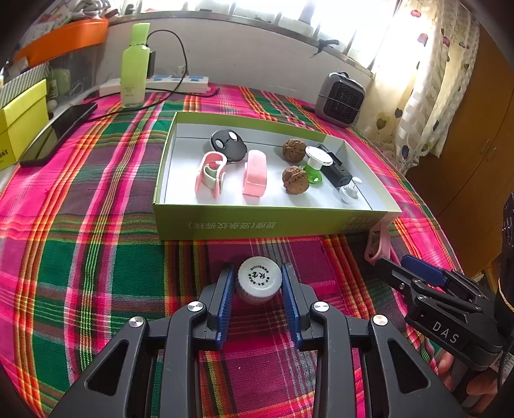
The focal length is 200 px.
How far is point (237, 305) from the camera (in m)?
0.115
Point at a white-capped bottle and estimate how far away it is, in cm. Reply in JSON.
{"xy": [259, 283], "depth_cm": 10.9}
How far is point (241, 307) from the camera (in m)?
0.115
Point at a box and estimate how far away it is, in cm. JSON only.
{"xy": [272, 221], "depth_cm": 13.4}
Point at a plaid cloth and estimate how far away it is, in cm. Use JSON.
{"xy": [96, 257], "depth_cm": 10.2}
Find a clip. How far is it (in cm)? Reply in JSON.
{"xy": [377, 245], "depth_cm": 16.6}
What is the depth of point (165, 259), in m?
0.120
